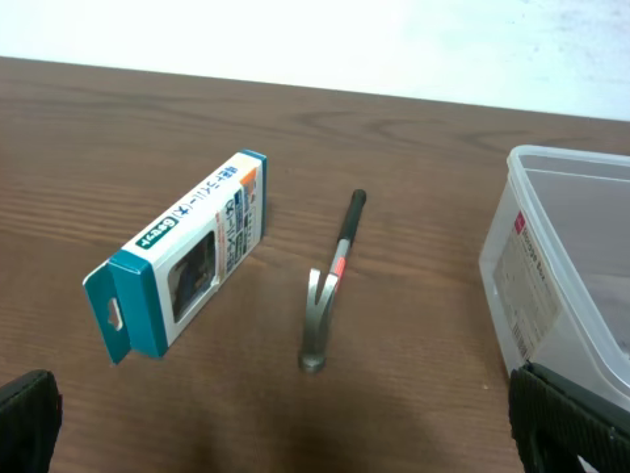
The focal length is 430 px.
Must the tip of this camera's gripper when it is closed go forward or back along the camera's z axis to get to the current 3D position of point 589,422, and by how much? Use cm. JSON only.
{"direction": "back", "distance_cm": 2.3}

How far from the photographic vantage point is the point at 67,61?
596 millimetres

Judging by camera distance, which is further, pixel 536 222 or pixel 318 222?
pixel 318 222

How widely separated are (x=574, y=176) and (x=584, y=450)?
0.269 m

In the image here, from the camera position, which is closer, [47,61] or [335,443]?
[335,443]

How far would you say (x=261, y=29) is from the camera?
1.804ft

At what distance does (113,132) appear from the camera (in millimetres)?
462

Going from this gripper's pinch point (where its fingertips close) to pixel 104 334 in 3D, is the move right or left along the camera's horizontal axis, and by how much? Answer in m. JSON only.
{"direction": "left", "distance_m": 0.113}

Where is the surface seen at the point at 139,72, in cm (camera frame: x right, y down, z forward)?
(-24.7, -23.0, 58.9)

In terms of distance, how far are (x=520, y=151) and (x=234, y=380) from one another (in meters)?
0.235

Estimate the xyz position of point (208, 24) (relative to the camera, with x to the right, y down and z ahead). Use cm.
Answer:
(-14.0, -27.8, 55.1)

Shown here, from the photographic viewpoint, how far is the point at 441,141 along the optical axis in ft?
1.668

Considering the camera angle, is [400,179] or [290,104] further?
[290,104]

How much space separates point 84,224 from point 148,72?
0.332m

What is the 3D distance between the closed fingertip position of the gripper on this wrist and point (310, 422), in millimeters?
161

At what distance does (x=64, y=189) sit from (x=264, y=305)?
0.743 feet

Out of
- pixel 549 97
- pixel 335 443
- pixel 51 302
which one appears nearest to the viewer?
pixel 335 443

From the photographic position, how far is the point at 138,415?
9.15 inches

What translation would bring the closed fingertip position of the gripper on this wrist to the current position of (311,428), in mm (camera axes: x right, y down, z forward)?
(3, 73, 142)

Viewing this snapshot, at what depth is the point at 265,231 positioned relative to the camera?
359mm

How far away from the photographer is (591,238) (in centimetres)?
32.8

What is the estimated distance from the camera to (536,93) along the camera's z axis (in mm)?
579

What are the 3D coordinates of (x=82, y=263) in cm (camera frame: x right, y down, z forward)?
(-17.5, 2.0, 31.3)

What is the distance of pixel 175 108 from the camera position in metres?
0.518

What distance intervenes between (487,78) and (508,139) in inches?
4.05

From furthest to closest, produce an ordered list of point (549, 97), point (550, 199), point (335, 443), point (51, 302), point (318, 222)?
1. point (549, 97)
2. point (318, 222)
3. point (550, 199)
4. point (51, 302)
5. point (335, 443)

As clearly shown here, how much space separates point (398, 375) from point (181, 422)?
0.433 feet
